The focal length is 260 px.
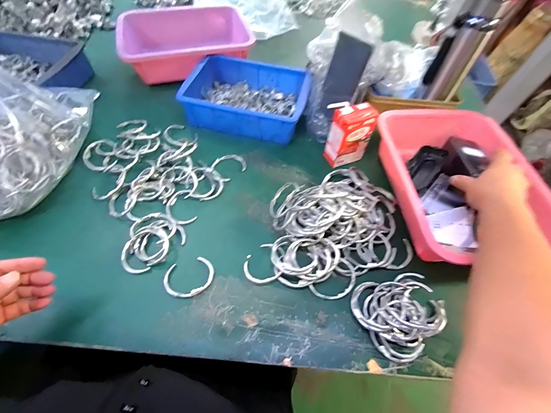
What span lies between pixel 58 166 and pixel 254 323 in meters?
0.433

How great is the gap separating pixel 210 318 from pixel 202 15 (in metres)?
0.752

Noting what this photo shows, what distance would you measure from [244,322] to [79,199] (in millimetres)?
351

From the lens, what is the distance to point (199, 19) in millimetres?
705

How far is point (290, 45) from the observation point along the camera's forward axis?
915 millimetres

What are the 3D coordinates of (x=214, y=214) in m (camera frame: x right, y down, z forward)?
(-0.105, 0.014, 0.445)

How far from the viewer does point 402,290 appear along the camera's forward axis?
361 millimetres

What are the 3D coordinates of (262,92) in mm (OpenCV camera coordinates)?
(-31, -269, 609)

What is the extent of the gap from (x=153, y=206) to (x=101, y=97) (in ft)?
1.130

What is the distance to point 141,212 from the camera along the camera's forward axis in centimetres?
43.4

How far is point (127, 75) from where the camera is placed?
2.051 ft

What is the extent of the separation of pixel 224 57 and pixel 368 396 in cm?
110.4

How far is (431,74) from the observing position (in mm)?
537

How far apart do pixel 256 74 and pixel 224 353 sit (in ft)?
1.846

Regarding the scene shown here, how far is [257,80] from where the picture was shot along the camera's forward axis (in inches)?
24.02

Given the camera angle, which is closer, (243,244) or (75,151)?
(243,244)

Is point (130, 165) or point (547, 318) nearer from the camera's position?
point (547, 318)

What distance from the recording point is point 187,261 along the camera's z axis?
0.393 m

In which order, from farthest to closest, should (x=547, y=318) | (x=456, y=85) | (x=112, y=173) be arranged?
(x=456, y=85) → (x=112, y=173) → (x=547, y=318)

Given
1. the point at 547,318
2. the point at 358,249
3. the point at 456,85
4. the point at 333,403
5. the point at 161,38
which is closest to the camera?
the point at 547,318

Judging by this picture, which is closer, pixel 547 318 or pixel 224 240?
pixel 547 318

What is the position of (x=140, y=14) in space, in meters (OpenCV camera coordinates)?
(-0.334, -0.474, 0.642)

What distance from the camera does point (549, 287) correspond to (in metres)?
0.210
